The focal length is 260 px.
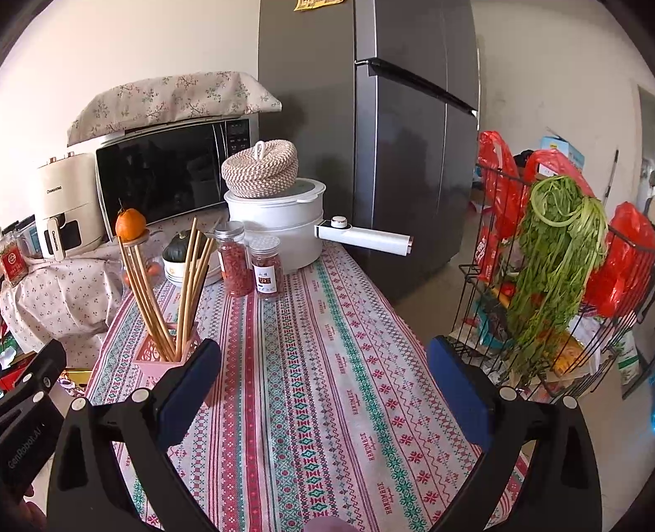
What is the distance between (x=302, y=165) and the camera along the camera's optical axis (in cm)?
79.9

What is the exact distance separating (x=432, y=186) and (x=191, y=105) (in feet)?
2.626

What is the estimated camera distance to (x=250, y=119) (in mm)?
628

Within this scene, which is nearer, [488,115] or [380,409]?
[380,409]

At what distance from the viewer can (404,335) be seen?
1.331ft

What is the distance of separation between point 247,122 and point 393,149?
0.412 meters

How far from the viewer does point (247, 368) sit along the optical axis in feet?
1.147

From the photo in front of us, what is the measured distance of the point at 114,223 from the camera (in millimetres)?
484

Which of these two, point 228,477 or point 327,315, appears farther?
point 327,315

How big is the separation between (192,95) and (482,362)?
2.815 ft

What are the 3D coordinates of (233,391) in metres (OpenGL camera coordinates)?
(-0.131, -0.175, -0.310)

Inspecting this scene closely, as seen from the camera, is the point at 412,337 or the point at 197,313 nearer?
the point at 412,337

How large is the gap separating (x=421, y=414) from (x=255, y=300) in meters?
0.369

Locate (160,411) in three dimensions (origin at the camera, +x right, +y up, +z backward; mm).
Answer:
(-53, -46, -59)

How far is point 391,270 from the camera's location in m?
0.823

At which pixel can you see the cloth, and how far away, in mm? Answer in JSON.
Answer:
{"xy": [328, 369], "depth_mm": 352}

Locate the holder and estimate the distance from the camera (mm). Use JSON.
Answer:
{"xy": [164, 355], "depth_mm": 272}

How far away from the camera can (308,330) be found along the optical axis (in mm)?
427

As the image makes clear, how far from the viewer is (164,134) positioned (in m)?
0.491

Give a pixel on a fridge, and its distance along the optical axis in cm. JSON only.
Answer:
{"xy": [404, 140], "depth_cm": 62.8}
